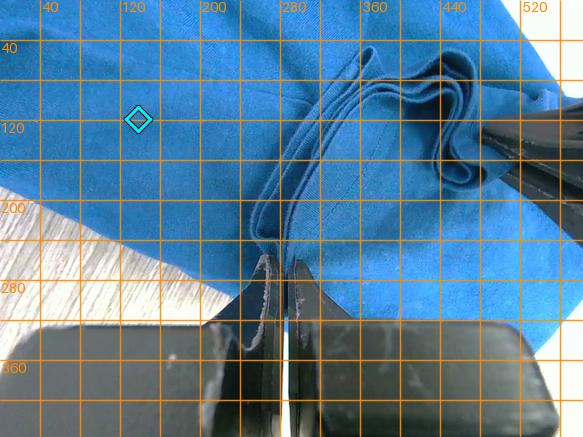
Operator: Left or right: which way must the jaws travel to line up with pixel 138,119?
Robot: left
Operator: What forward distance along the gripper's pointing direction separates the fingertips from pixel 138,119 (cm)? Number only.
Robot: 3
